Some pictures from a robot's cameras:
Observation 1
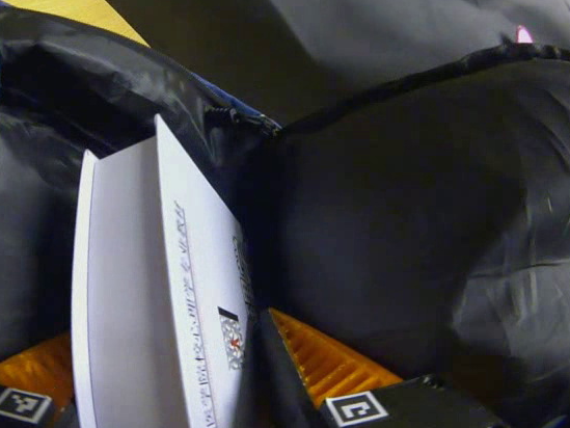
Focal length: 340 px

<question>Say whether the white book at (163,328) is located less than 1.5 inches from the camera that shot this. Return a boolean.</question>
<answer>false</answer>
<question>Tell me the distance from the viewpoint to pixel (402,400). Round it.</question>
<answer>3 inches</answer>
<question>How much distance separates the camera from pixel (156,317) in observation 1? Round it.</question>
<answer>3 inches</answer>
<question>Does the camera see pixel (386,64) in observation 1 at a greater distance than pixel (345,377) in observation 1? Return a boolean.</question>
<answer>true</answer>
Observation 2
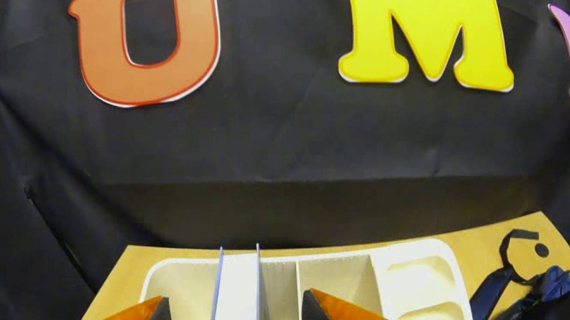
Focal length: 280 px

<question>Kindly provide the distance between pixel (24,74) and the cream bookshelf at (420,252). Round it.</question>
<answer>29 inches</answer>
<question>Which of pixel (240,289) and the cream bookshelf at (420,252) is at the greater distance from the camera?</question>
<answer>the cream bookshelf at (420,252)</answer>
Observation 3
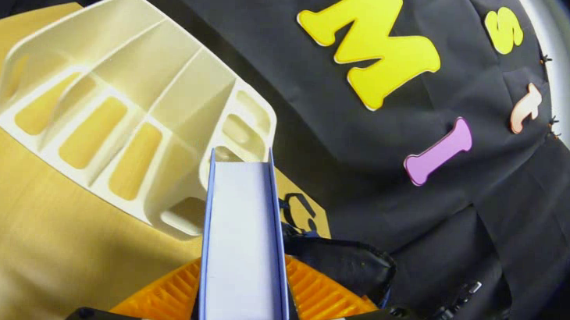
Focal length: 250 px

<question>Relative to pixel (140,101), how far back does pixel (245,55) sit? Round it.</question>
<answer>6 inches</answer>
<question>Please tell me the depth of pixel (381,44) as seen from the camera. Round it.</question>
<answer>21 inches</answer>
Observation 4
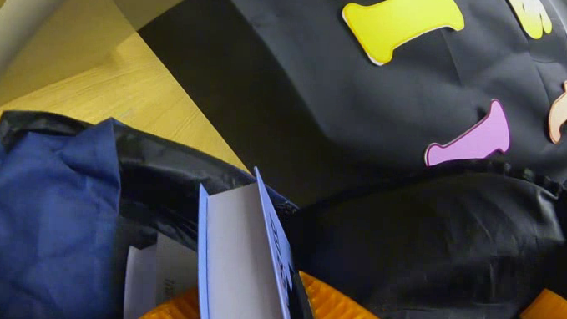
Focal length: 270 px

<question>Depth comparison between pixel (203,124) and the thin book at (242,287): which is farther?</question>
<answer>pixel (203,124)</answer>
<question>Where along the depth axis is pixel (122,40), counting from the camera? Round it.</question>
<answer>9 inches</answer>
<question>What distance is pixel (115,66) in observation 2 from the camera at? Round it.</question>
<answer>14 inches</answer>
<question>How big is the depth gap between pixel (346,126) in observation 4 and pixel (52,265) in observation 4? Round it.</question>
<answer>15 inches</answer>
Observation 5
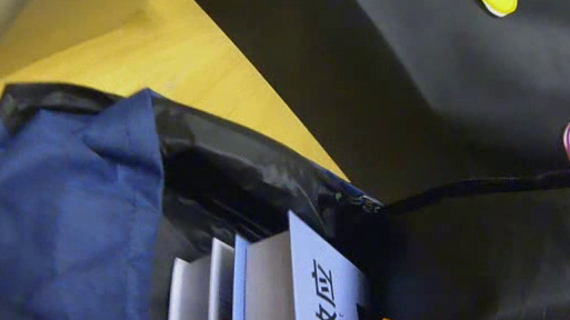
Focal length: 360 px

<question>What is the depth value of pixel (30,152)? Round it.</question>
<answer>5 inches</answer>
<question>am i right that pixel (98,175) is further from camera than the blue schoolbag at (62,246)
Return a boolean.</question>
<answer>true</answer>
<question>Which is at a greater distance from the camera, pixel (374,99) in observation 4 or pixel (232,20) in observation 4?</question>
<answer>pixel (374,99) in observation 4</answer>
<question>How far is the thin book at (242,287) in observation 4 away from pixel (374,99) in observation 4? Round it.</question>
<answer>18 inches</answer>
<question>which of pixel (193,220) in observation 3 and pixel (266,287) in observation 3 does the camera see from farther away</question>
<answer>pixel (193,220) in observation 3</answer>
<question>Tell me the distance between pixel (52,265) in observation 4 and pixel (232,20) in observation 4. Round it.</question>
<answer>18 inches</answer>
